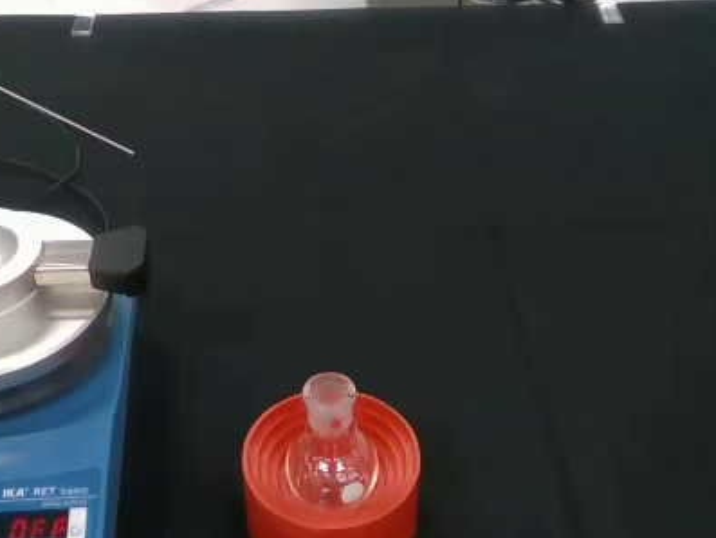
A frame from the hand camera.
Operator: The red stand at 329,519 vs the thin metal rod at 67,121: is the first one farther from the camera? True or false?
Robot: False
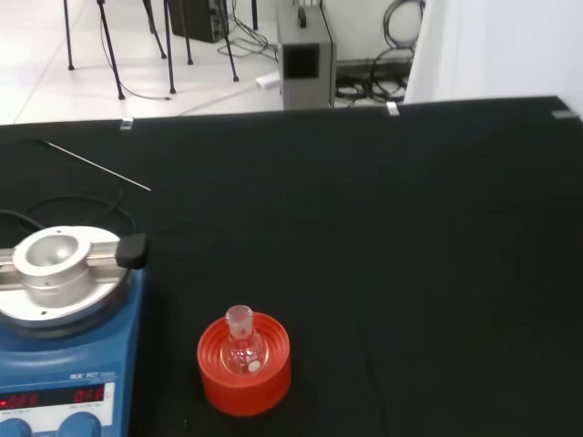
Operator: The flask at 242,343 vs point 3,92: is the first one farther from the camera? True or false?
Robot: False
